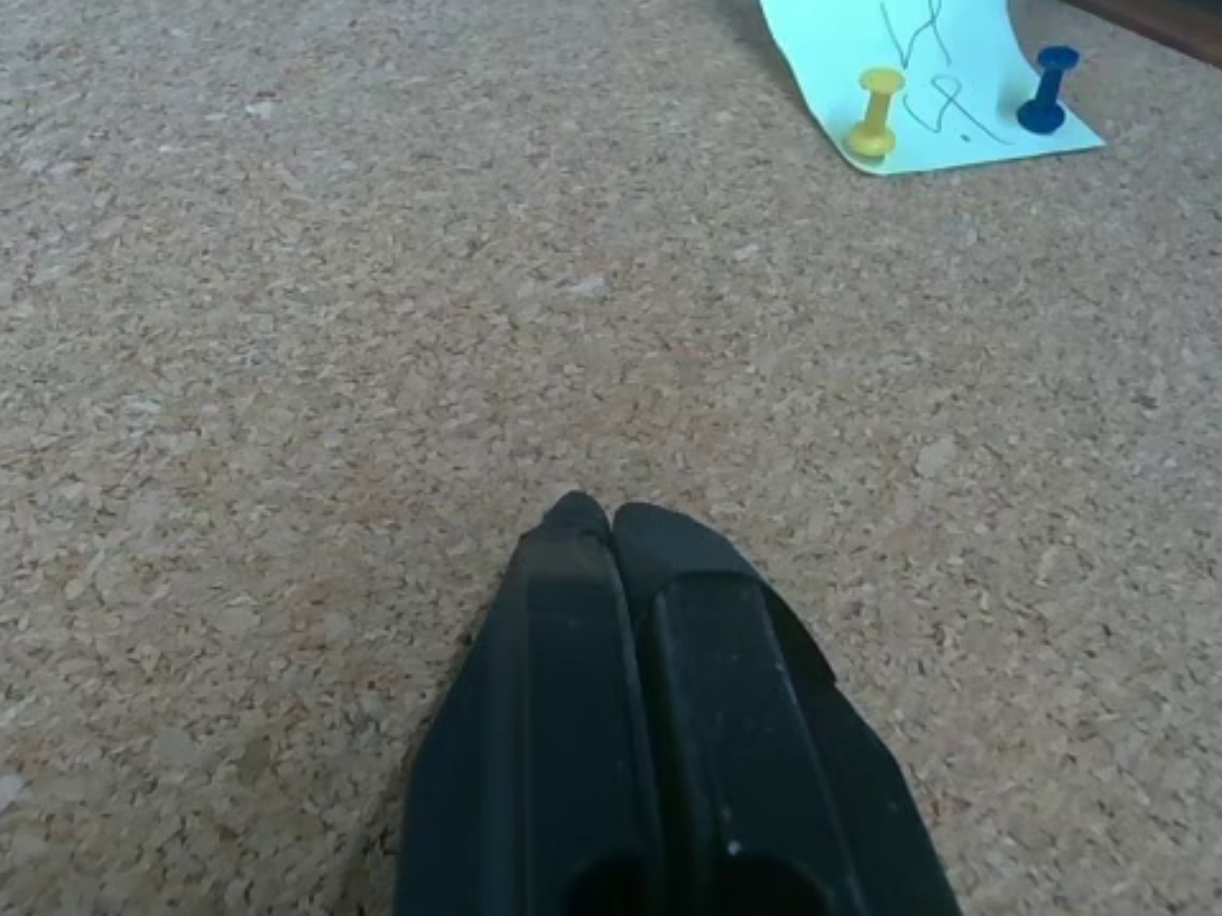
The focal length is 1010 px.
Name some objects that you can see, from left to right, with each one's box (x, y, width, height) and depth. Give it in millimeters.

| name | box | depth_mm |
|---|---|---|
| yellow push pin | [844, 69, 62, 92] | 161 |
| blue push pin | [1015, 46, 64, 89] | 172 |

